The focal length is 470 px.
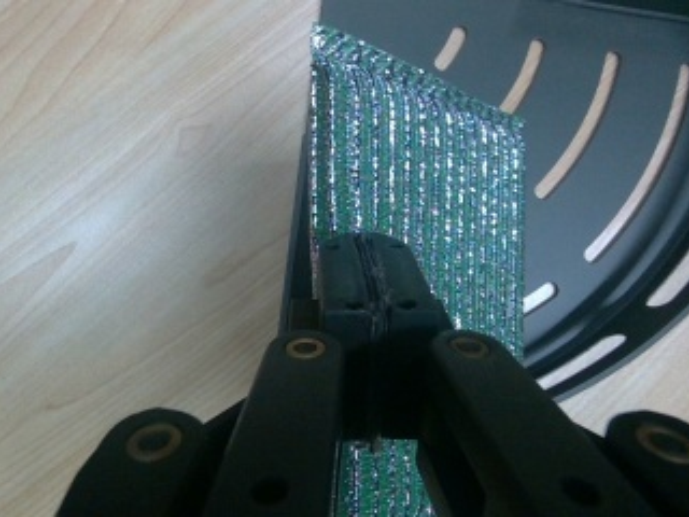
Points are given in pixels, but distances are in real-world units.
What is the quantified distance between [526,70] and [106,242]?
0.729ft

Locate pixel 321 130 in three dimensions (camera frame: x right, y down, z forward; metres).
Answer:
(-0.006, -0.032, 0.116)

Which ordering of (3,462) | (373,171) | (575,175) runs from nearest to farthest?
(373,171) < (3,462) < (575,175)

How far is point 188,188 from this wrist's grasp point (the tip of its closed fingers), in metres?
0.134

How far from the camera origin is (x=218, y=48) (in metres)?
0.221

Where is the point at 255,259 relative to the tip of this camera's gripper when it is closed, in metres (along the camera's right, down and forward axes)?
(-0.046, -0.006, 0.106)

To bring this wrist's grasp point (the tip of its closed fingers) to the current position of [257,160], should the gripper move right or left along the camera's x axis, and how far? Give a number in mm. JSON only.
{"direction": "left", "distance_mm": 45}

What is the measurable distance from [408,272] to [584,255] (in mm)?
180

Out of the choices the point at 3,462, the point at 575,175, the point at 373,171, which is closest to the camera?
the point at 373,171

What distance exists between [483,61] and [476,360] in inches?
8.15

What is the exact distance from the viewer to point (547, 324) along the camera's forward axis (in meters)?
0.234

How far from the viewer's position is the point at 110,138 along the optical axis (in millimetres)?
212

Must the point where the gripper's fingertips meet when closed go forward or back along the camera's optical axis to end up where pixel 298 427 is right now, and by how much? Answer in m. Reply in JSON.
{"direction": "back", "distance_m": 0.056}

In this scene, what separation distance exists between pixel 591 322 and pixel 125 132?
0.242 m

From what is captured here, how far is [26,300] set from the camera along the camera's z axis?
0.203m

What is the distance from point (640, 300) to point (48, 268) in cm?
27.9

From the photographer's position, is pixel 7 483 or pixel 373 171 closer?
pixel 373 171

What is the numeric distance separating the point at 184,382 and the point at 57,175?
113 mm

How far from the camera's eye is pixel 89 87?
212 millimetres

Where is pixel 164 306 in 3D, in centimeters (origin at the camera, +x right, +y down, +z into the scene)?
(-8.4, 2.3, 21.2)

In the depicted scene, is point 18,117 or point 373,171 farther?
point 18,117

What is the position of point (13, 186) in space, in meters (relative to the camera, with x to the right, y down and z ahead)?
(-0.153, -0.033, 0.205)

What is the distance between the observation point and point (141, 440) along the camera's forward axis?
0.058 meters

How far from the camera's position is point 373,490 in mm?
106

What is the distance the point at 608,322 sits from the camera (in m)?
0.234

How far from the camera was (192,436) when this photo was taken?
0.191 ft

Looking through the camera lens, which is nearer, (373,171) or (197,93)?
(373,171)
